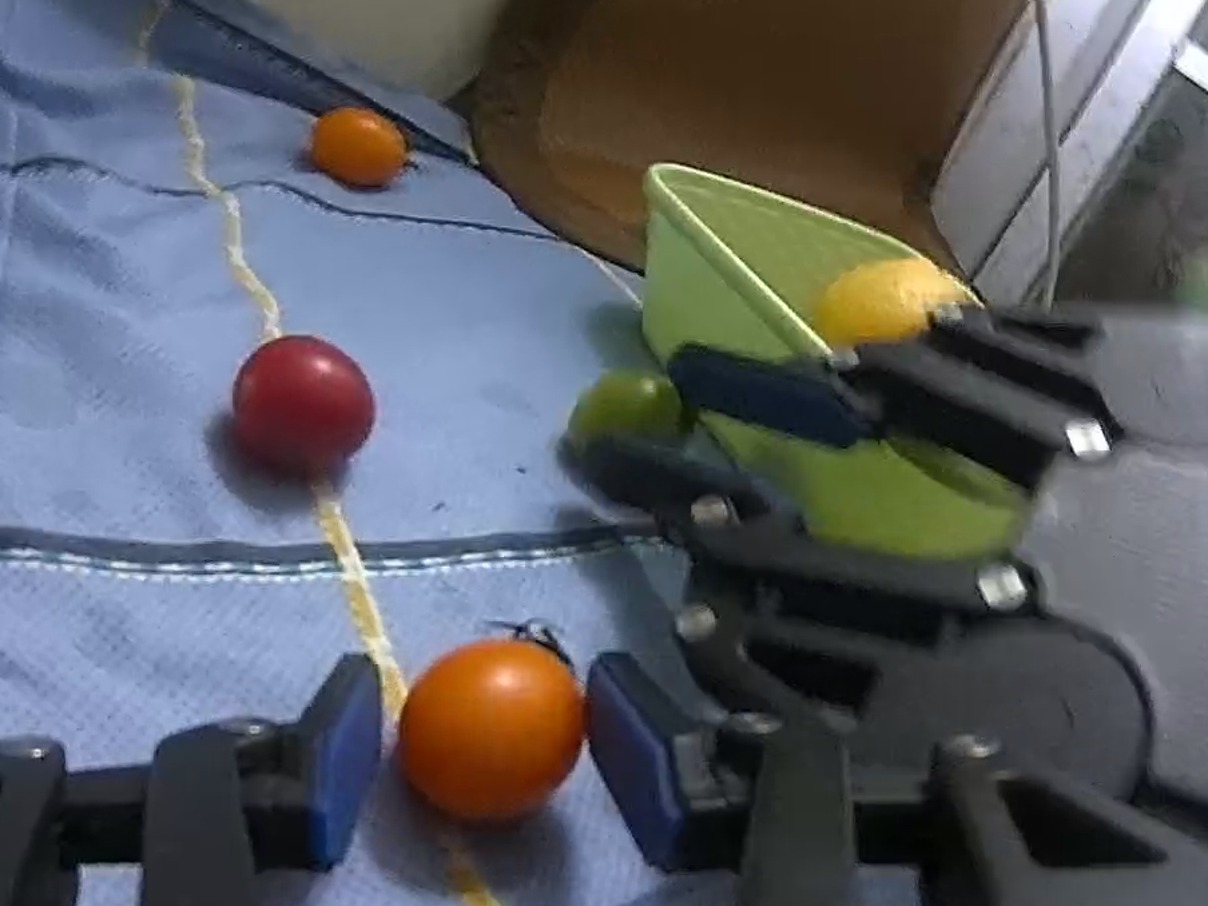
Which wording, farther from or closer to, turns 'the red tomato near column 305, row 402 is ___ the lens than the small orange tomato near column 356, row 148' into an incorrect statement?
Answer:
farther from
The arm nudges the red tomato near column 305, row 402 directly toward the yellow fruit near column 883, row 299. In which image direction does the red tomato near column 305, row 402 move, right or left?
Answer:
right
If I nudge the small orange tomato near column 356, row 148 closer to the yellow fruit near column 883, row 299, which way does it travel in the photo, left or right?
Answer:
right
